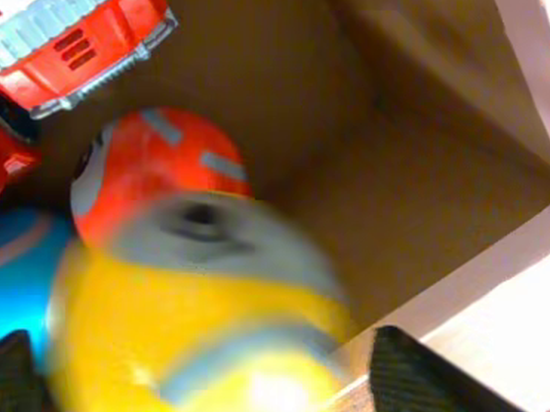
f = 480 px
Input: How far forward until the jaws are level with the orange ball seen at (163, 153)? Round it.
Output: Roughly 2 in.
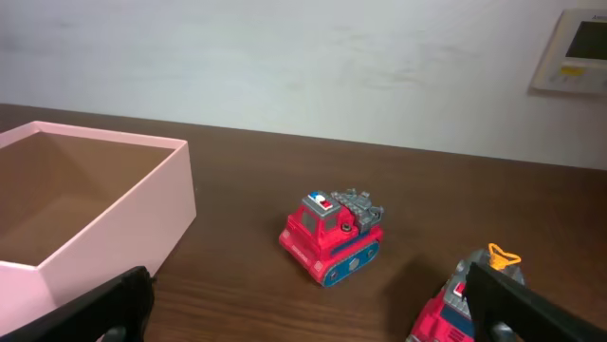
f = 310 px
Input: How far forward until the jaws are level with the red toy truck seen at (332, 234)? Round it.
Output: Roughly 7 in.
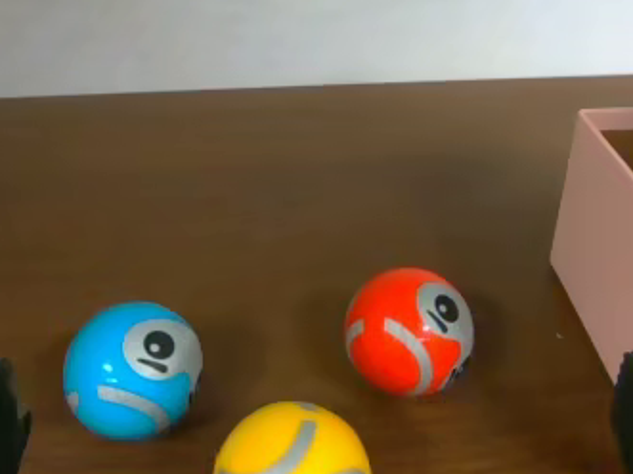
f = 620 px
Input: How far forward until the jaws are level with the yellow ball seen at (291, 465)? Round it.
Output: Roughly 3 in.
